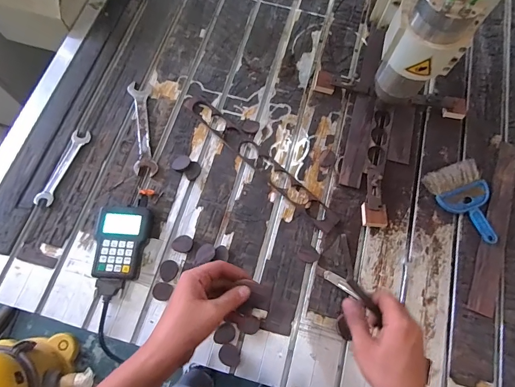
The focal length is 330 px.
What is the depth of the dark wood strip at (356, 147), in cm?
79.5
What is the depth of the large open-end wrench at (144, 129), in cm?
79.3
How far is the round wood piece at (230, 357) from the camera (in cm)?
64.2
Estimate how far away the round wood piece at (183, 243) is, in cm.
70.4
